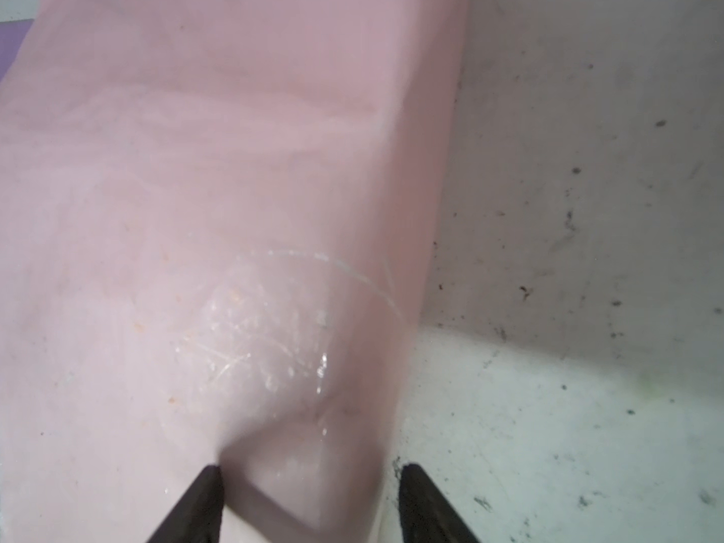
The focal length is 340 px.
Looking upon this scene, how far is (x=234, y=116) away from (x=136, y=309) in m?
0.05

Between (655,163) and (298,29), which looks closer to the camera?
(298,29)

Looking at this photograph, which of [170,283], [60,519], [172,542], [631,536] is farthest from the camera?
[631,536]

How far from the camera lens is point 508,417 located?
0.14m

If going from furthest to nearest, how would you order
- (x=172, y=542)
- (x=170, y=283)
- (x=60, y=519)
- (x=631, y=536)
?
(x=631, y=536) → (x=60, y=519) → (x=170, y=283) → (x=172, y=542)

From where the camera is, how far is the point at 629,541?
0.14m

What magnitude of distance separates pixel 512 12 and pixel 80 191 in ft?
0.48

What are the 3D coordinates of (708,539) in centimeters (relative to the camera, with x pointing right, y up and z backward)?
(11.7, -8.6, -13.0)

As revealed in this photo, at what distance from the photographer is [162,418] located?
0.09m

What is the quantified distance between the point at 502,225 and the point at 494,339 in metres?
0.04

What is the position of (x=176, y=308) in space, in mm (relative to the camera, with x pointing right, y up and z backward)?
(-46, -9, -78)

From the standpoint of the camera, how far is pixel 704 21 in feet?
0.38

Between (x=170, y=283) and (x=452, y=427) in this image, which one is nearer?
(x=170, y=283)

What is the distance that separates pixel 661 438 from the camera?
0.426ft

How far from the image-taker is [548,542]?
0.14 meters

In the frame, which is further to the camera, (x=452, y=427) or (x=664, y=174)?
(x=452, y=427)

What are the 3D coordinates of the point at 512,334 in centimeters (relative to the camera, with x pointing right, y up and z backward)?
(5.5, -2.3, -13.7)

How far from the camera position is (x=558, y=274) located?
13.2cm

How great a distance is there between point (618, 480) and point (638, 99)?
0.398ft

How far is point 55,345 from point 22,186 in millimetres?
48

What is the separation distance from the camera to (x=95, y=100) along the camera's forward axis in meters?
0.08

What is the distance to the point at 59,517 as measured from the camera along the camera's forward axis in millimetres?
110

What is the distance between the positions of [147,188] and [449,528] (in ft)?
0.32
